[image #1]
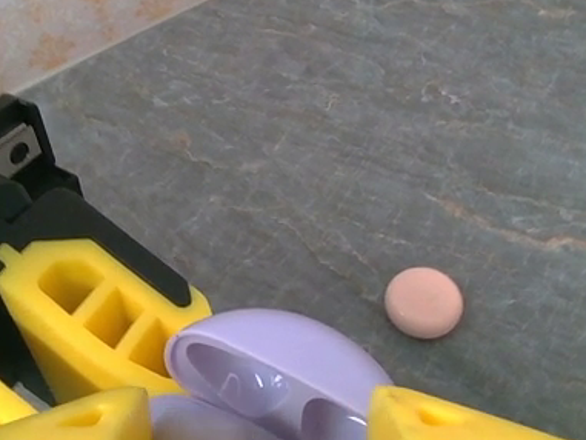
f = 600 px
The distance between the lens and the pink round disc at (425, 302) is 39.7 cm.
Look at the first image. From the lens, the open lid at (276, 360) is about 9.8 cm away.
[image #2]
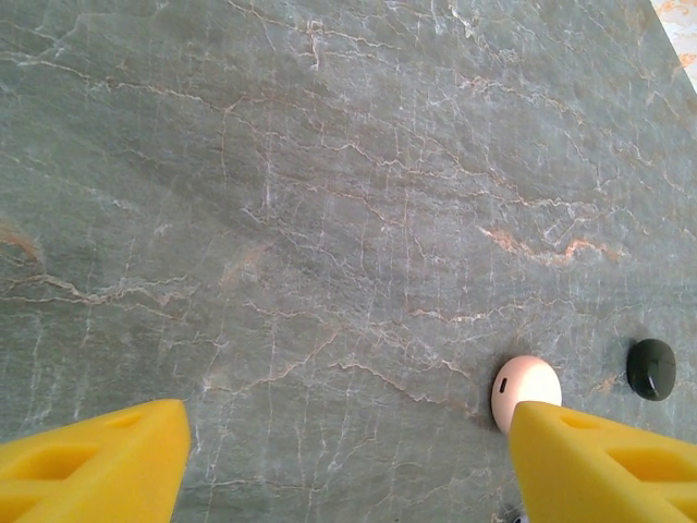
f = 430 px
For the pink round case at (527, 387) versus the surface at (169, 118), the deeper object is the pink round case at (527, 387).
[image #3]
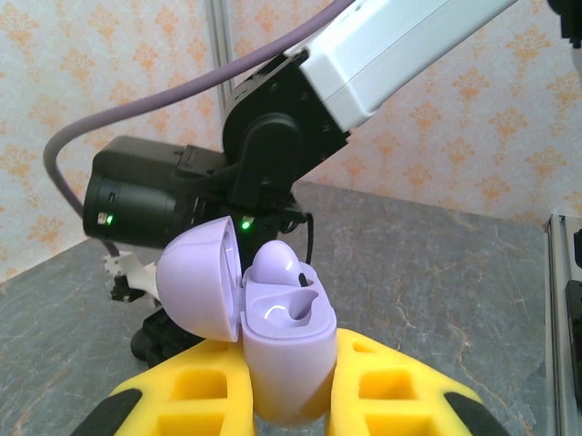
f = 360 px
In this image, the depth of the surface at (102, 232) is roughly 22.2 cm.
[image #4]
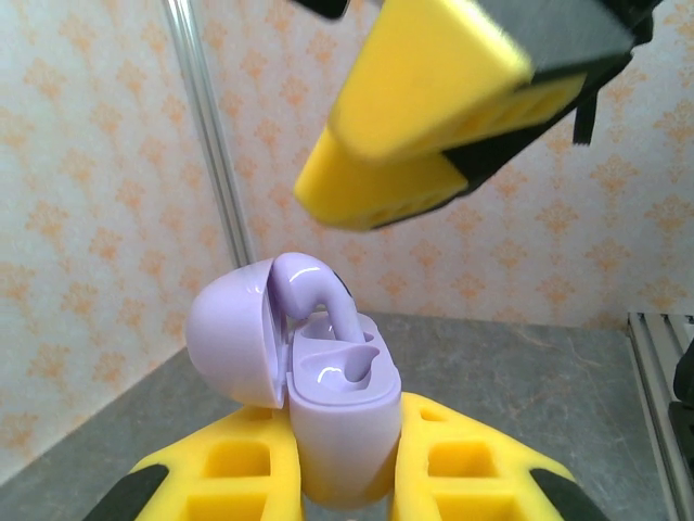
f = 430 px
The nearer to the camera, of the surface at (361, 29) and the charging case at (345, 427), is the charging case at (345, 427).
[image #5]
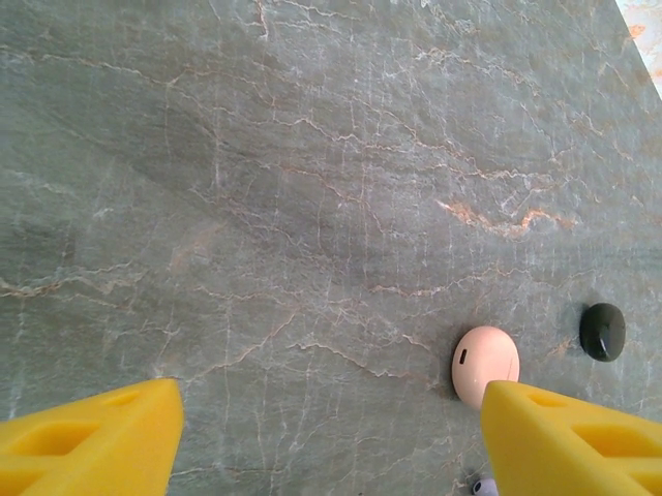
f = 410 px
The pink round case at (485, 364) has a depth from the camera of 22.7 cm.
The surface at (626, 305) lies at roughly 40.5 cm from the camera.
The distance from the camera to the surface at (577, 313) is 33.9 cm.
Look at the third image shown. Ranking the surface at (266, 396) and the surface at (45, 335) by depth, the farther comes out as the surface at (45, 335).
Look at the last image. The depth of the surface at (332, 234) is 18.9 cm.
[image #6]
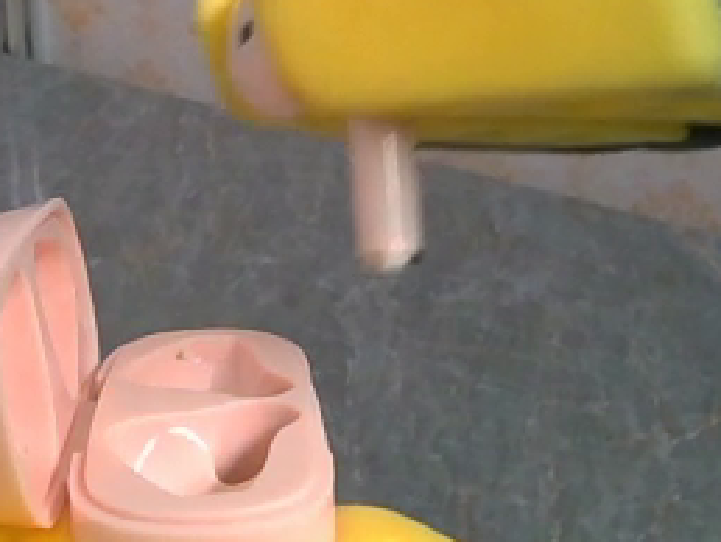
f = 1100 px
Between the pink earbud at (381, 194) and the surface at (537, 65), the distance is 1.9 cm.
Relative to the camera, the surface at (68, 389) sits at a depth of 9.5 cm.
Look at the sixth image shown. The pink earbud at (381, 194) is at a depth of 10.5 cm.
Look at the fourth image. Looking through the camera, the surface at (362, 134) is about 9.2 cm away.
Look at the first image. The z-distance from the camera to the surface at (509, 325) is 40.6 cm.
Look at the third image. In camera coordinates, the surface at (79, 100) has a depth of 61.7 cm.
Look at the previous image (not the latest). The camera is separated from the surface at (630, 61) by 41.9 cm.
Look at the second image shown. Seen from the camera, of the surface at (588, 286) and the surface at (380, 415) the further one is the surface at (588, 286).
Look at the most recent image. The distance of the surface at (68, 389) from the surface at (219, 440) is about 1.4 cm.
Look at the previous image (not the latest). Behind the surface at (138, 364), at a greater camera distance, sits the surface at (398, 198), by 7.6 cm.
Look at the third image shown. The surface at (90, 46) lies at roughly 61.4 cm from the camera.
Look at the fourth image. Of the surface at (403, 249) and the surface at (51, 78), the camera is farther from the surface at (403, 249).
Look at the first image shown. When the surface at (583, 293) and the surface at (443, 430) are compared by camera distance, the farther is the surface at (583, 293).
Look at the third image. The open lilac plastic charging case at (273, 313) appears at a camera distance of 7.7 cm.
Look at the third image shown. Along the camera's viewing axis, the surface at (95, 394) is 36.8 cm out.
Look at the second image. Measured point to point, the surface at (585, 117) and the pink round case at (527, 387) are 21.2 cm apart.
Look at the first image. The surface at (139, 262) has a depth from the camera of 12.7 cm.
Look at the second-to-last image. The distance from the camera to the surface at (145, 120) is 14.2 cm.
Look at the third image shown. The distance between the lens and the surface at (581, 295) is 45.2 cm.
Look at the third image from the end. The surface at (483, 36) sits 8.2 cm from the camera.
